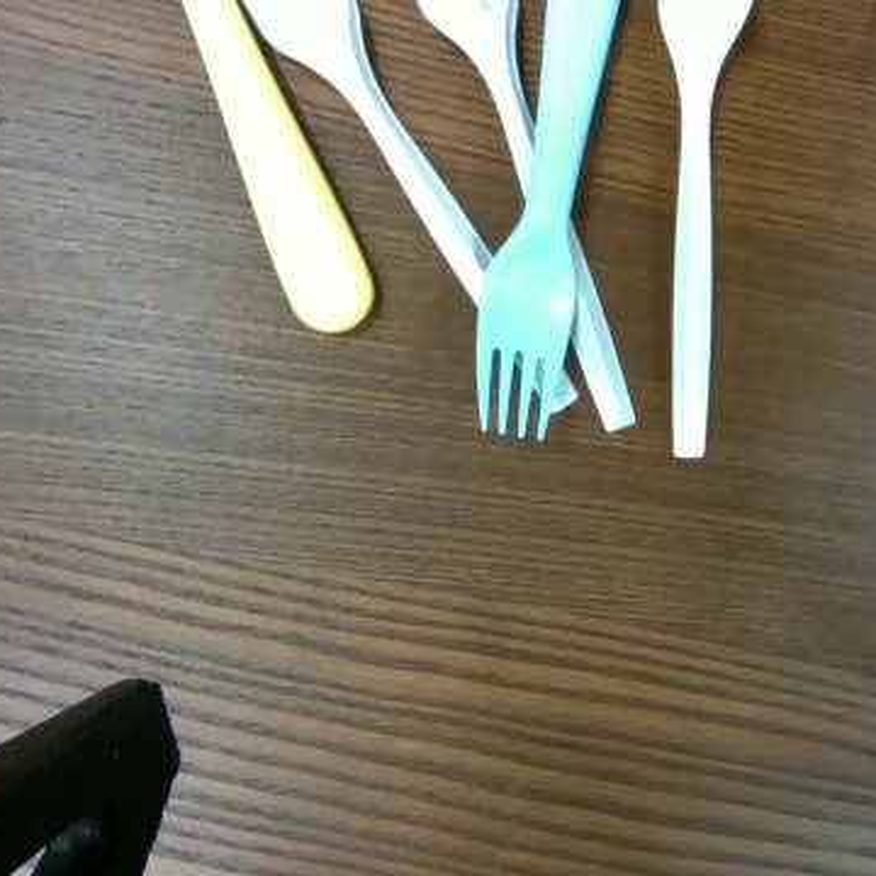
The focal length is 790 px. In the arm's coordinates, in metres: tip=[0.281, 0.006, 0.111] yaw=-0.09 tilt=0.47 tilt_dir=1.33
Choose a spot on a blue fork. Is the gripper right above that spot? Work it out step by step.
Blue fork: pixel (531, 278)
Where the gripper would land: (512, 564)
Gap right in the picture: about 0.004 m
Gap up in the picture: about 0.077 m
Picture right, in the arm's axes = (cos(yaw), sin(yaw)) = (cos(-0.09), sin(-0.09)) = (0.996, -0.090)
Picture up, in the arm's axes = (-sin(yaw), cos(yaw)) = (0.090, 0.996)
Move = gap right * picture right + gap up * picture up = 0.004 * (0.996, -0.090) + 0.077 * (0.090, 0.996) = (0.011, 0.076) m
New position = tip + move = (0.281, 0.006) + (0.011, 0.076) = (0.292, 0.082) m
Distance to move = sqrt(0.011^2 + 0.076^2) = 0.077 m
Lined up (within 0.02 m)? 0.077 >= 0.02, so no
